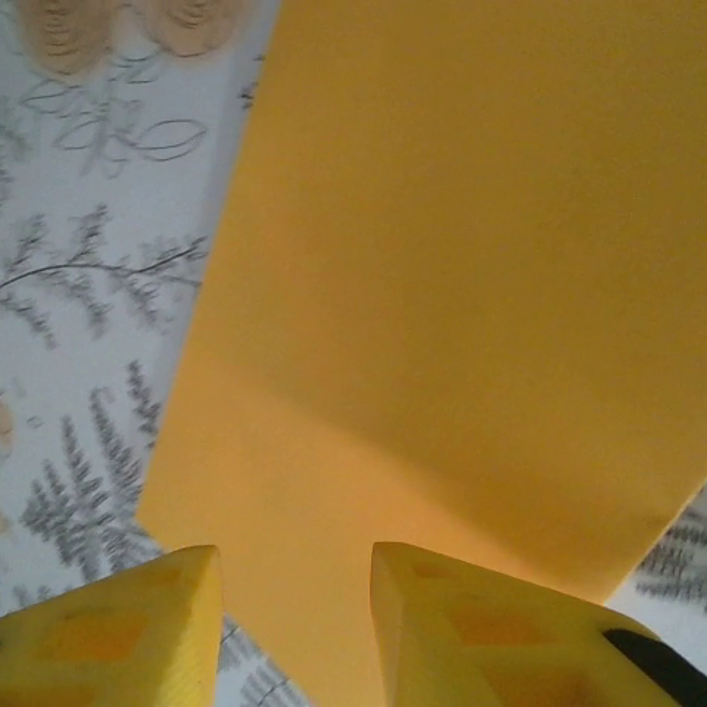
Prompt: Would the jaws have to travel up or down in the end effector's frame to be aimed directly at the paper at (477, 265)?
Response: It's up in the gripper's frame.

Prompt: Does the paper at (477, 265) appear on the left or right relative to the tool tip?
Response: Right, I think.

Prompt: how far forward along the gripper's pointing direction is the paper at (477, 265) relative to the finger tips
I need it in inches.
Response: 1.0 inches ahead.

